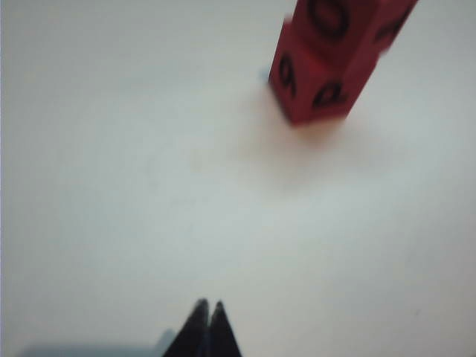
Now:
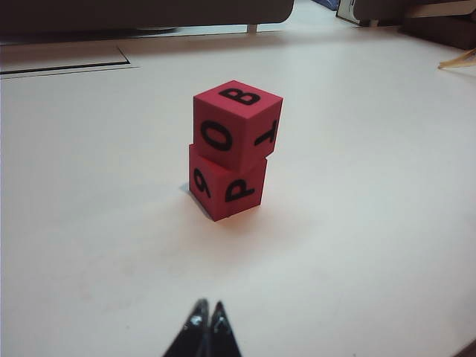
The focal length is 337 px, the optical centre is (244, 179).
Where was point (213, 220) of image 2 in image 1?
[290, 125]
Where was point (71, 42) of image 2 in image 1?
out of view
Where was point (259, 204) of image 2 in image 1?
[346, 116]
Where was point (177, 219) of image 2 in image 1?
[250, 113]
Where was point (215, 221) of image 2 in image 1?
[293, 127]
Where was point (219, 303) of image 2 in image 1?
moved
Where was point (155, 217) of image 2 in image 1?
[226, 106]
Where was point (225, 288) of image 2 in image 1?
[294, 206]
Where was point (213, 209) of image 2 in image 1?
[294, 112]
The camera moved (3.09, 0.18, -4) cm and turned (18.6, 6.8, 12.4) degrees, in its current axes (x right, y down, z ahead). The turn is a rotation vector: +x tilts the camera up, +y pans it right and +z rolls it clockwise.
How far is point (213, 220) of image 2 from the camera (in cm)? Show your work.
Match in image 1: (290, 125)
Lens distortion: small
Corrected for the turn = (290, 125) rotated by (-18.6, -6.8, -12.4) degrees = (249, 230)
Shift in x = 249 - 213 = 36 px
Pixels from centre = 249 - 244 = 5 px
Depth = (focal length × move right - pixels from centre × move ahead) / shift = (337 × 3.09 - 5 × (-4)) / 36 = (1041.33 - (-20)) / 36 = 1061.33 / 36 = 29.5 cm
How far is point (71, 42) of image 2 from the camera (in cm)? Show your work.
Match in image 1: out of view, so can't triangulate
Estimated depth ≈ 62.9 cm
